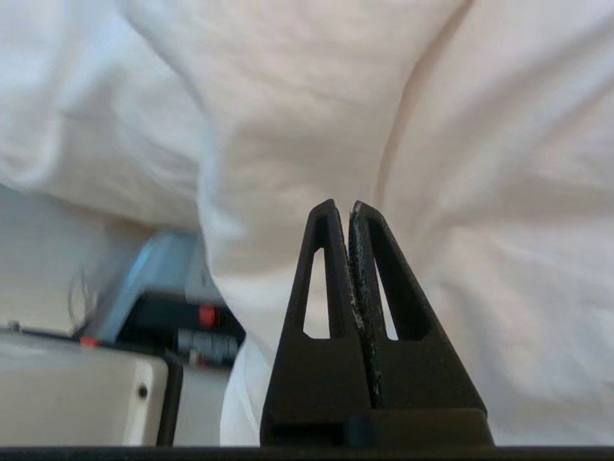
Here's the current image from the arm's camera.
Tell me the distance between the surface at x=581, y=265 and the surface at x=503, y=159. Report lengths in m. No need to be exact. Return JSON.

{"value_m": 0.05}

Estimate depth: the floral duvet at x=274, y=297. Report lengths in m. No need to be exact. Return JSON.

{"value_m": null}

